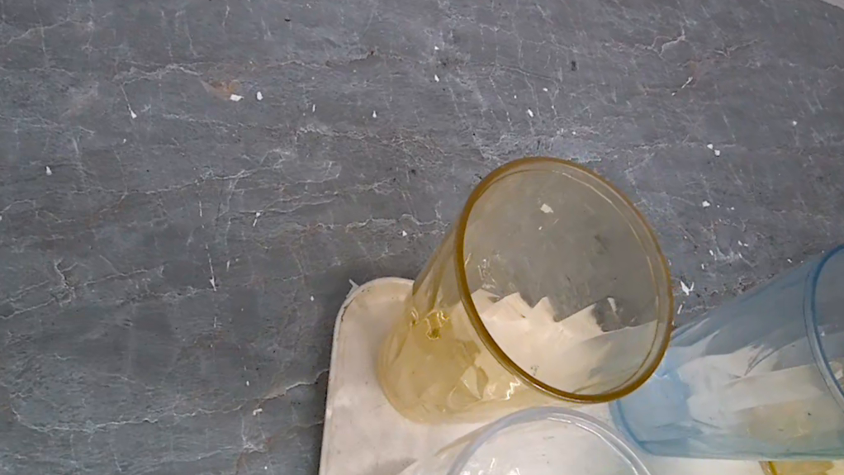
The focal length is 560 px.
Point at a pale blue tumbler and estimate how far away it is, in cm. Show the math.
Pixel: (821, 367)
Edge pixels: (787, 272), (790, 458)
Size in pixels = sqrt((790 - 787)**2 + (458 - 272)**2) = 186 px
Actual size ~ 7.6 cm
Distance = focal length * actual size / size in pixels = 560 * 7.6 / 186 = 22.9 cm
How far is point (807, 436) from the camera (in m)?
0.23
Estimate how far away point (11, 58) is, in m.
0.30
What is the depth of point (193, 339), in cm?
28.7
